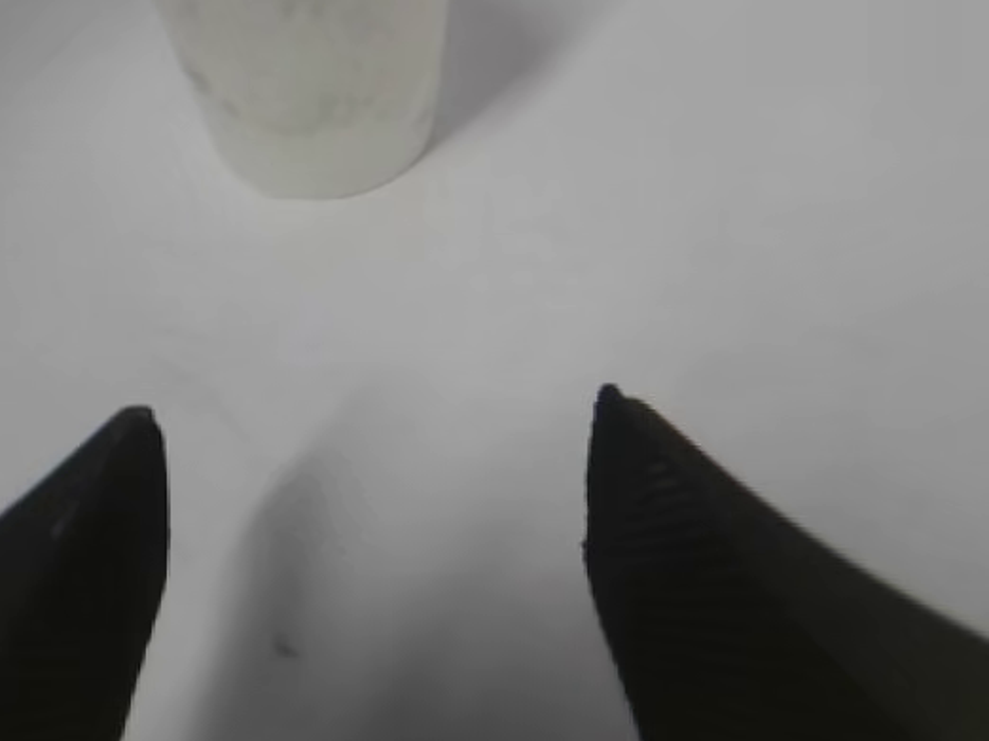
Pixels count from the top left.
The lateral correction needed for the cup at [311, 25] is to the left.
In the wrist camera image, the vertical offset of the cup at [311, 25] from the gripper's pointing line is 4.5 cm up.
Ignoring sideways offset, the cup at [311, 25] is ahead of the fingertips along the gripper's pointing direction by 6.3 cm.
